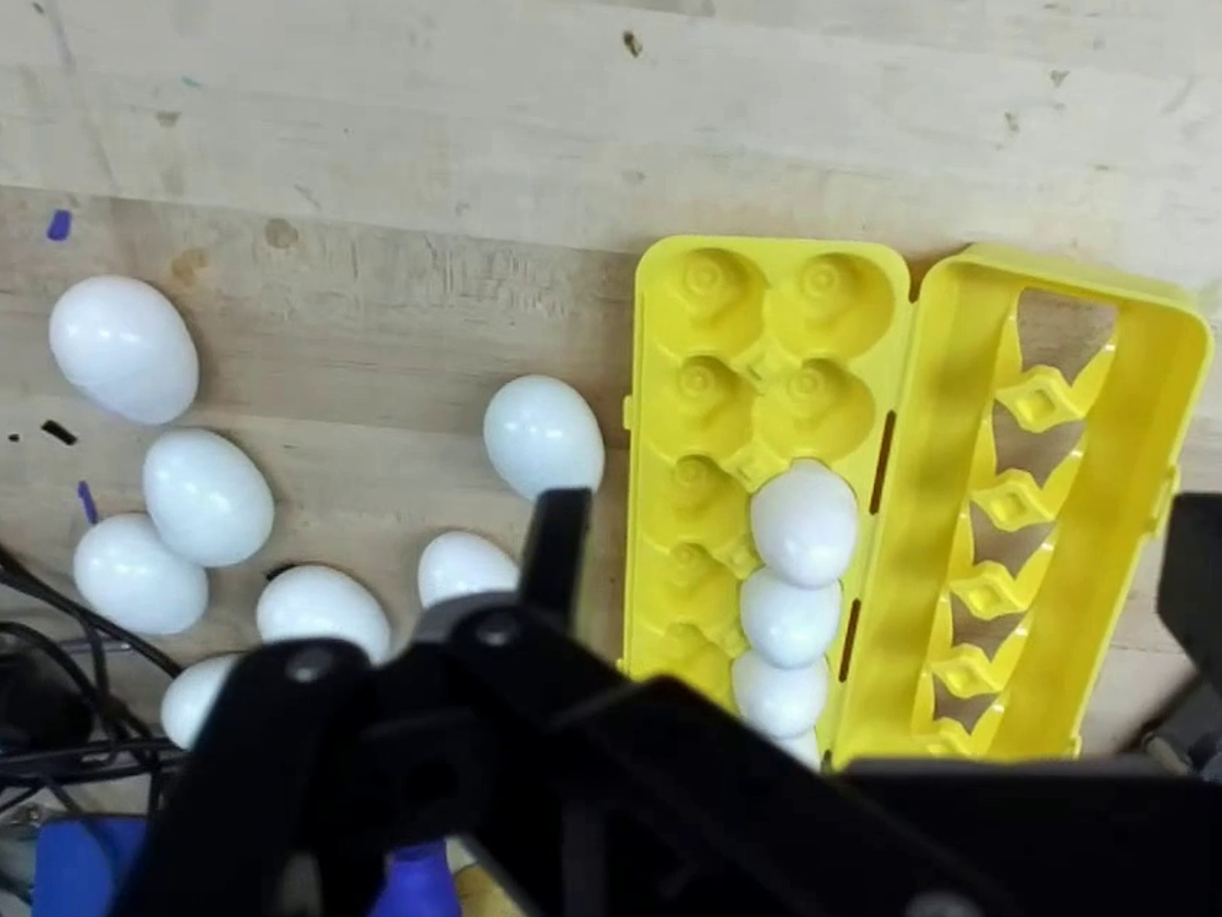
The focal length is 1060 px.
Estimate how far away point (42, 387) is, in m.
0.441
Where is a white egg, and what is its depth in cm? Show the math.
Pixel: (122, 347)
Edges: (89, 398), (165, 297)
Size in pixels = sqrt((165 - 89)**2 + (398 - 297)**2) = 126 px
Physical size ~ 4.7 cm
Distance = focal length * physical size / size in pixels = 1060 * 4.7 / 126 = 39.5 cm
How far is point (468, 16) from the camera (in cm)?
36.7
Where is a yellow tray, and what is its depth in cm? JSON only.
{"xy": [796, 357], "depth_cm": 41.3}
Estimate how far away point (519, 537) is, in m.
0.491
